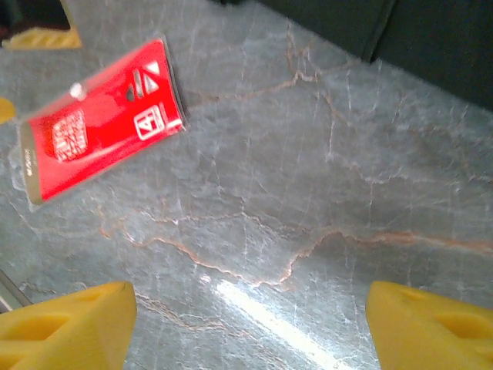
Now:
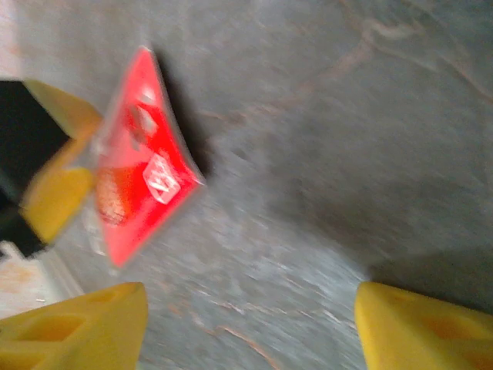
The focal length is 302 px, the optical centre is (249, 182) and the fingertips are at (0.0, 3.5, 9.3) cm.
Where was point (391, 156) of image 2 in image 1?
[295, 130]
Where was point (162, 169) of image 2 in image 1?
[158, 116]
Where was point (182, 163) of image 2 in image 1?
[177, 114]
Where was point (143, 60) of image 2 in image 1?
[155, 45]
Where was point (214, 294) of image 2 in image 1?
[156, 213]
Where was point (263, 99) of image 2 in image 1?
[234, 90]
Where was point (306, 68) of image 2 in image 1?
[264, 81]
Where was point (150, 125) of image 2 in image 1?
[151, 86]
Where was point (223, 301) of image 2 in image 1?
[163, 217]
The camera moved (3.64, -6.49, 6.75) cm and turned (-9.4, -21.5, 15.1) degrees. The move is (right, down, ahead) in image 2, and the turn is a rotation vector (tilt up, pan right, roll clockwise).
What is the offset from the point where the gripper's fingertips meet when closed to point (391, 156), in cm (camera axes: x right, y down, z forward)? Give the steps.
In image 1: (295, 130)
Lens distortion: small
Corrected for the turn = (295, 130) rotated by (9.4, 21.5, -15.1) degrees = (402, 37)
Parallax in y = 37 - 156 = -119 px
Pixels from centre = 37 - 182 = -145 px
Depth = (focal length × move down - pixels from centre × move ahead) / parallax = (302 × (-6.49) - (-145) × 6.75) / (-119) = (-1959.98 - (-978.75)) / (-119) = -981.23 / (-119) = 8.2 cm
Right of the camera = (x - centre x) × depth / focal length = (391 - 249) × 8.2 / 302 = 3.9 cm
Down from the camera = (y - centre y) × depth / focal length = (156 - 182) × 8.2 / 302 = -0.7 cm
From the fingertips = (right, down, depth) - fingertips = (3.9, -0.7, 8.2) - (0.0, 3.5, 9.3) = (3.9, -4.2, -1.1) cm
Between the fingers? no
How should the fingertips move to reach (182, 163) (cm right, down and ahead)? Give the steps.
In image 1: (177, 114)
Lens distortion: small
Corrected for the turn = (177, 114) rotated by (9.4, 21.5, -15.1) degrees = (268, 69)
Parallax in y = 69 - 163 = -94 px
Pixels from centre = 69 - 182 = -113 px
Depth = (focal length × move down - pixels from centre × move ahead) / parallax = (302 × (-6.49) - (-113) × 6.75) / (-94) = (-1959.98 - (-762.75)) / (-94) = -1197.23 / (-94) = 12.7 cm
Right of the camera = (x - centre x) × depth / focal length = (182 - 249) × 12.7 / 302 = -2.8 cm
Down from the camera = (y - centre y) × depth / focal length = (163 - 182) × 12.7 / 302 = -0.8 cm
From the fingertips = (right, down, depth) - fingertips = (-2.8, -0.8, 12.7) - (0.0, 3.5, 9.3) = (-2.8, -4.3, 3.4) cm
Between the fingers? no
